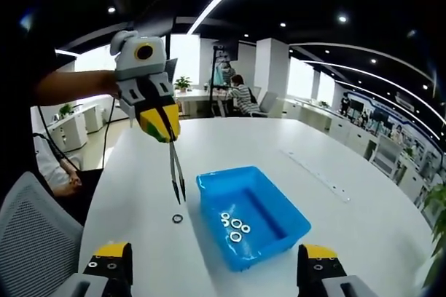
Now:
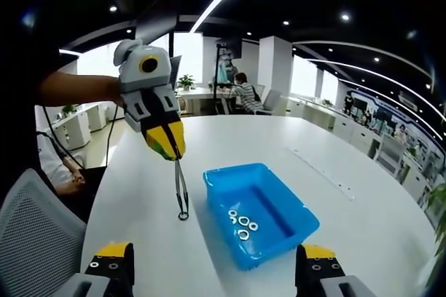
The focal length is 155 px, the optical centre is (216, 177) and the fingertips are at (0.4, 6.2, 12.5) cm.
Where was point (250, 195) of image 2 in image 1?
[243, 198]
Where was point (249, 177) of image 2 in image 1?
[242, 181]
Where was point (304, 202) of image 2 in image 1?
[296, 205]
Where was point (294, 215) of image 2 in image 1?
[286, 217]
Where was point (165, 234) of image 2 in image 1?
[159, 237]
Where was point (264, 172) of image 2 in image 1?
[258, 175]
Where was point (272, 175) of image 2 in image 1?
[265, 178]
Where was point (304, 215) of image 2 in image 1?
[296, 217]
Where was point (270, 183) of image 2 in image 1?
[262, 186]
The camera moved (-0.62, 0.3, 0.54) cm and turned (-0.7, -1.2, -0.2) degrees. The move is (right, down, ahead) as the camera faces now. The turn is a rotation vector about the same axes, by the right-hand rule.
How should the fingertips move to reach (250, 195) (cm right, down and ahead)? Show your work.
Match in image 1: (243, 198)
Lens distortion: small
Without the rotation = (243, 198) rotated by (0.7, 1.2, 0.2) degrees = (246, 196)
Parallax in x = 246 - 250 = -4 px, too small to triangulate
Estimated depth ~ 29.1 cm
Right of the camera = (x - centre x) * depth / focal length = (250 - 216) * 29.1 / 155 = 6.4 cm
Down from the camera = (y - centre y) * depth / focal length = (195 - 177) * 29.1 / 155 = 3.4 cm
Offset = (right, down, depth) - fingertips = (6.4, 3.4, 29.1) - (0.4, 6.2, 12.5) = (6.0, -2.8, 16.6) cm
If I closed now, would that point be between the fingertips? no
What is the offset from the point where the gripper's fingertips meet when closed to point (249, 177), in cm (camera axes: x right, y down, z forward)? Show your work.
Match in image 1: (242, 181)
Lens distortion: small
Without the rotation = (242, 181) rotated by (0.7, 1.2, 0.2) degrees = (245, 179)
Parallax in x = 245 - 249 = -4 px, too small to triangulate
Estimated depth ~ 29.9 cm
Right of the camera = (x - centre x) * depth / focal length = (249 - 216) * 29.9 / 155 = 6.4 cm
Down from the camera = (y - centre y) * depth / focal length = (177 - 177) * 29.9 / 155 = 0.0 cm
Offset = (right, down, depth) - fingertips = (6.4, 0.0, 29.9) - (0.4, 6.2, 12.5) = (6.0, -6.2, 17.4) cm
If I closed now, would that point be between the fingertips? no
